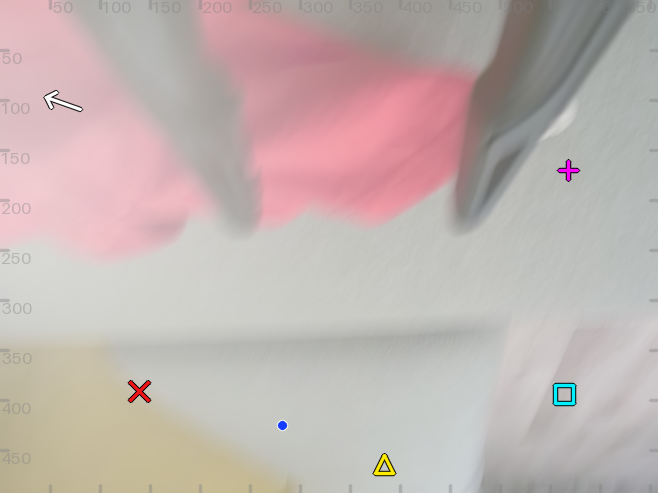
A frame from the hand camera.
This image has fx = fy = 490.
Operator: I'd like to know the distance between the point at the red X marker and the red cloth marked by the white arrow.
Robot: 67.3cm
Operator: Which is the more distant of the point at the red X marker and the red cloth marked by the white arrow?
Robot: the point at the red X marker
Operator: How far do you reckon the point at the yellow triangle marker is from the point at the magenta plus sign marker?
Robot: 87.4cm
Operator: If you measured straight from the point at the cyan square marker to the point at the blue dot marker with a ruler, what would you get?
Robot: 129.5cm
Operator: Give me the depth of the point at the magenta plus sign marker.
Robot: 26.9cm
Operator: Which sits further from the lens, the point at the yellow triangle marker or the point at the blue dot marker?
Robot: the point at the yellow triangle marker
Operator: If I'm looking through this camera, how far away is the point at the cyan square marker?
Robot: 166.7cm
